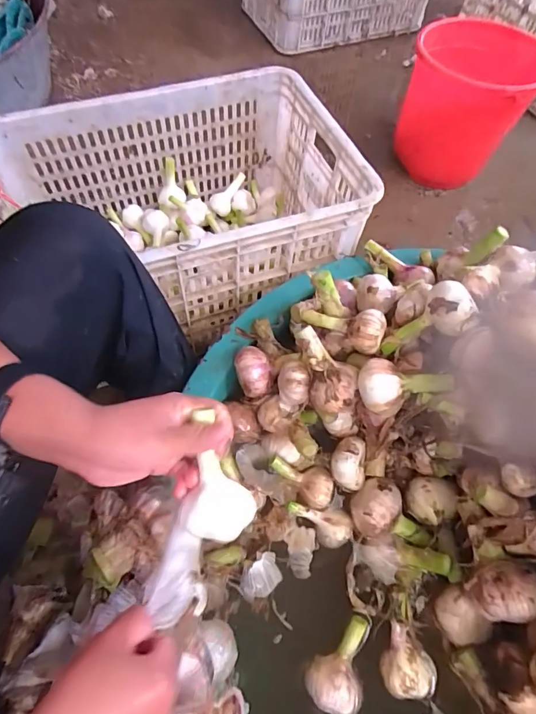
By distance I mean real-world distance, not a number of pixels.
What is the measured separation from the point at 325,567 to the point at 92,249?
1.378 ft

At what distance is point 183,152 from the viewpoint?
31.09 inches

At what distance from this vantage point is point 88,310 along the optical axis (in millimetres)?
394

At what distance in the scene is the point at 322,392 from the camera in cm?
45.5

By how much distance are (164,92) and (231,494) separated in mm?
663

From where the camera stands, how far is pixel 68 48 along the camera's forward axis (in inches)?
49.78

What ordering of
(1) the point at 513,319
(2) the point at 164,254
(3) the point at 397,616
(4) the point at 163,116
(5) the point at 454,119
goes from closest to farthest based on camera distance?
1. (1) the point at 513,319
2. (3) the point at 397,616
3. (2) the point at 164,254
4. (4) the point at 163,116
5. (5) the point at 454,119

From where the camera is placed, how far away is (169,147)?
76.8cm

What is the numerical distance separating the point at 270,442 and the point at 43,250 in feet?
1.07

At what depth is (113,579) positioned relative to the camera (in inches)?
16.06

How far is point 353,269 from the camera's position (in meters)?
0.62

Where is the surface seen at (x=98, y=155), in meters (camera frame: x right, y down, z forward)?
(-0.301, -0.359, 0.723)

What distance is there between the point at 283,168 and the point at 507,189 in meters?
0.59

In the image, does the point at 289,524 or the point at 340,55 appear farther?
the point at 340,55

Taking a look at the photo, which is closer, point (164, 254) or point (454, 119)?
point (164, 254)

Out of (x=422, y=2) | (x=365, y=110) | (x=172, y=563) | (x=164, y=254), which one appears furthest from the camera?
(x=365, y=110)

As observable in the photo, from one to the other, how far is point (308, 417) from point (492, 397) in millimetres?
207

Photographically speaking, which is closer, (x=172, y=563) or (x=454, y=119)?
(x=172, y=563)

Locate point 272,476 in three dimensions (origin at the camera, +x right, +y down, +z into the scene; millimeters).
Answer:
(5, 143, 518)

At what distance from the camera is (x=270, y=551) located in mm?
483

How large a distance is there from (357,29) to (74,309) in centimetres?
145.0

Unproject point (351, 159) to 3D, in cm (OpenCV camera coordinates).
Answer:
(12.4, -29.9, 63.0)

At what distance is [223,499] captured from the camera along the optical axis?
328 millimetres
